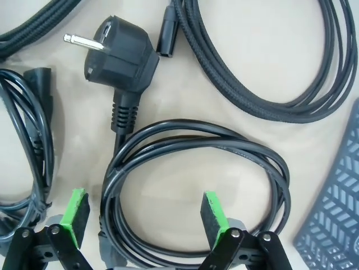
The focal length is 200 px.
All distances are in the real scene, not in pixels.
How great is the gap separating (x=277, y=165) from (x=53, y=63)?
0.629 ft

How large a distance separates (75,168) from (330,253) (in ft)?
0.816

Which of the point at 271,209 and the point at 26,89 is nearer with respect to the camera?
the point at 26,89

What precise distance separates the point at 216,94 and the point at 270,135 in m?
0.057

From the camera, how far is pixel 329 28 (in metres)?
0.132

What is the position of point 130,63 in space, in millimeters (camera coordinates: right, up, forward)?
(-26, 40, 99)

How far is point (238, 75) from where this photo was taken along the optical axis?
13.7 cm

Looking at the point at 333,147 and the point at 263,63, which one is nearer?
the point at 263,63

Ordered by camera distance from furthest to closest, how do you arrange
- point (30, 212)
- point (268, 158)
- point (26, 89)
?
point (268, 158), point (30, 212), point (26, 89)

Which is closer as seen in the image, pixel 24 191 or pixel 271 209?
pixel 24 191

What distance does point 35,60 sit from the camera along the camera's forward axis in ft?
0.367

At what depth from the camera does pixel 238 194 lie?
0.540ft

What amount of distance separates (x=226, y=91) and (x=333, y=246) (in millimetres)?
187

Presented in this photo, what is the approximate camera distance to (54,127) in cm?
12.7

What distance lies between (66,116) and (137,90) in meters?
0.057

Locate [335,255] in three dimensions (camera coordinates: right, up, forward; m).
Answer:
(0.155, -0.115, 0.136)

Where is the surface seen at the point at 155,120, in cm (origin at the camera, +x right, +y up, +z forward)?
(-1.7, 1.3, 13.7)

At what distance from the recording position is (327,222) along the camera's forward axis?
163 millimetres

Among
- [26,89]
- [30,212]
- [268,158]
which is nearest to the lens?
[26,89]

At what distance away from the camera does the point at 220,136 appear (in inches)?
5.42

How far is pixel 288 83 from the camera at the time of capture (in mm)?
145

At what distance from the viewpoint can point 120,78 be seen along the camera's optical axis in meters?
0.102

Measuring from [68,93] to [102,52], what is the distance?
0.050 meters
